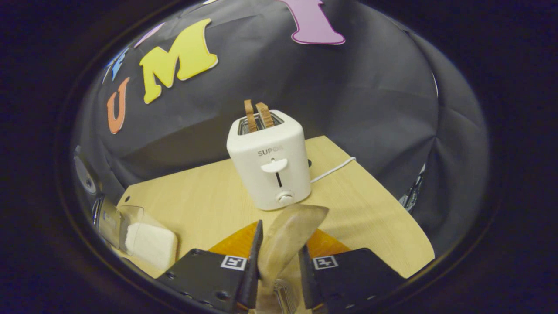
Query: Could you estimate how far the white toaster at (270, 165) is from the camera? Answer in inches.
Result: Maybe 8.1 in.
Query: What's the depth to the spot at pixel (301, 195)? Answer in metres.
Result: 0.260 m or so.
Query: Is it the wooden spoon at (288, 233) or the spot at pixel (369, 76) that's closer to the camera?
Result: That's the wooden spoon at (288, 233).
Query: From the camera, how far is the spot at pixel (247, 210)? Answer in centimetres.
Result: I'd say 28.5 cm.
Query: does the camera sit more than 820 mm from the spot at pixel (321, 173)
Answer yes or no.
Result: no
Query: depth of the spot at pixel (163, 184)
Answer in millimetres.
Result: 451 mm.
